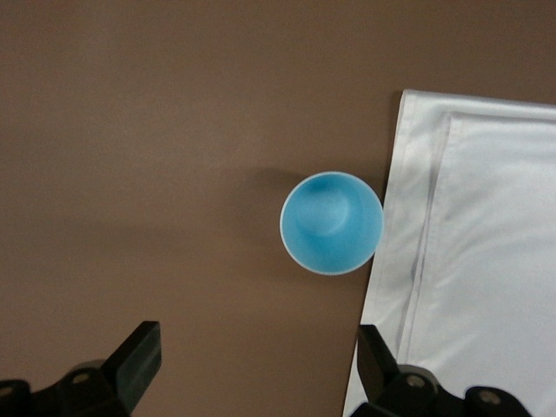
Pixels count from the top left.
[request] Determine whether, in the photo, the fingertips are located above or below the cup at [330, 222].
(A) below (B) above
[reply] (A) below
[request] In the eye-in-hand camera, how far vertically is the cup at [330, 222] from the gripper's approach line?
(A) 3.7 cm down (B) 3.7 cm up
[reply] (B) 3.7 cm up
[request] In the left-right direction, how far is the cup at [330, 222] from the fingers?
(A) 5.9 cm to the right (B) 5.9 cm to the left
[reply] (A) 5.9 cm to the right
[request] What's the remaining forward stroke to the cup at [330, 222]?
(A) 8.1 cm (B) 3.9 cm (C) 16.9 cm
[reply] (C) 16.9 cm
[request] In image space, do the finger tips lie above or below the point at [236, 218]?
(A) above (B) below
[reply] (B) below
